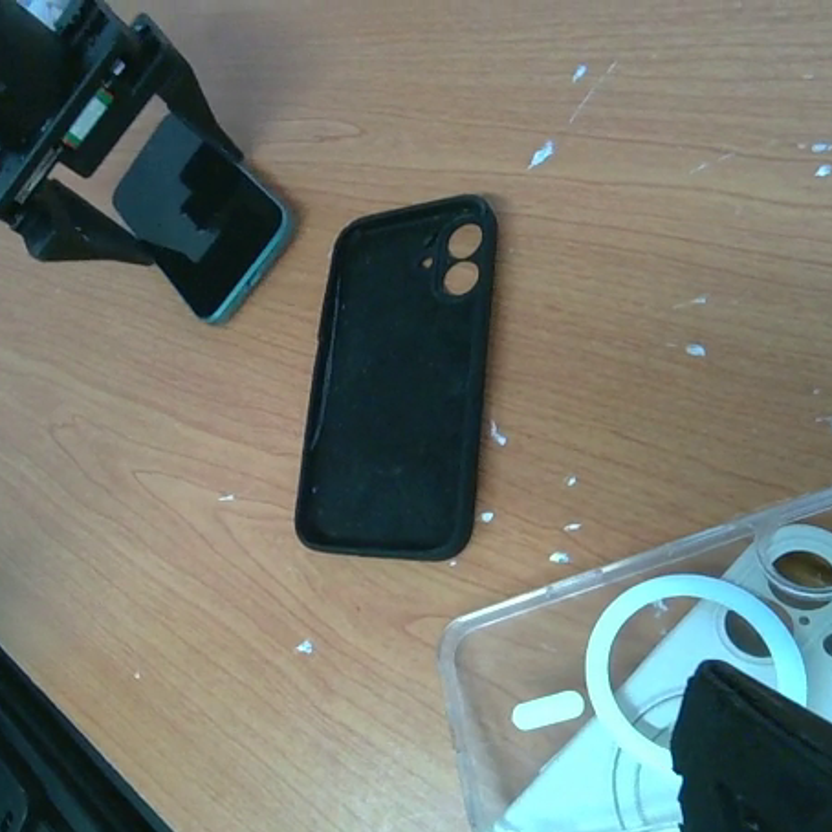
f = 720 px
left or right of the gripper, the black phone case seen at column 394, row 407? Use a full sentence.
In the photo, the black phone case seen at column 394, row 407 is found to the right of the gripper.
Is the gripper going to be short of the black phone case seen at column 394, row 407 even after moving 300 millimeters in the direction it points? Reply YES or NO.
NO
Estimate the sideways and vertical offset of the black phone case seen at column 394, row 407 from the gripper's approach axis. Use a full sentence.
Aligning the claw with the black phone case seen at column 394, row 407 in gripper coordinates takes 25 millimeters right and 54 millimeters down.
